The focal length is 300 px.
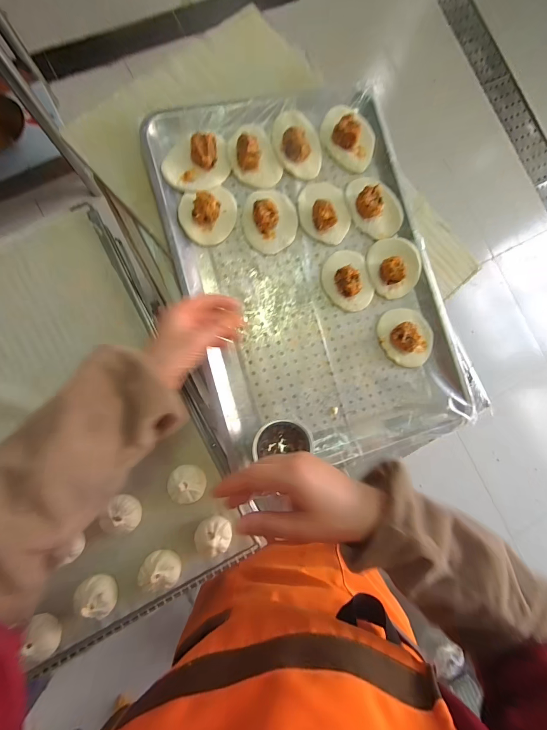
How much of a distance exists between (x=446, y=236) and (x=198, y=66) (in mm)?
478

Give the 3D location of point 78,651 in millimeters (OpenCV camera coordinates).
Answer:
(-284, 416, 436)

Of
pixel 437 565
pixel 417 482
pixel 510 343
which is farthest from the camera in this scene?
pixel 510 343

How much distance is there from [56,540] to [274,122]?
1.944 feet

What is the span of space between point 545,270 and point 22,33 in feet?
8.303

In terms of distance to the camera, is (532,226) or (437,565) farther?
(532,226)

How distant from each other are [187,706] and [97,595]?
0.984ft

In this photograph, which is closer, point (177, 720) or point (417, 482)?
point (177, 720)

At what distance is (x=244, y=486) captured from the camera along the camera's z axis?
0.850 feet

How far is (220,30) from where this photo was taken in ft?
1.569

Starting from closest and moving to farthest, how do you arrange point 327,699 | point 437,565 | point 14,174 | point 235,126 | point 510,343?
point 327,699, point 437,565, point 235,126, point 14,174, point 510,343

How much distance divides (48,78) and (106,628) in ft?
5.723

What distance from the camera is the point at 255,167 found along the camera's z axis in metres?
0.459

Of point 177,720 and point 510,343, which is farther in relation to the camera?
point 510,343

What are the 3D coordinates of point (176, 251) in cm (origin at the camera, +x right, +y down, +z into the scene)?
(-14.2, -16.7, 43.9)

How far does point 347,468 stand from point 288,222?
1.268 ft

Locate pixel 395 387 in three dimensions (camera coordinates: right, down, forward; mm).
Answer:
(197, 37, 483)

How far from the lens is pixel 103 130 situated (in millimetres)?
439

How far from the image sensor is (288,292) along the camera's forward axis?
0.471 meters

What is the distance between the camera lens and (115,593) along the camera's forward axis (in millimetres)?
424

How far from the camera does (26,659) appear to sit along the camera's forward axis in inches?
15.02

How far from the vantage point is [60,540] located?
0.228m

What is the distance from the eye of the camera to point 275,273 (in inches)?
18.58
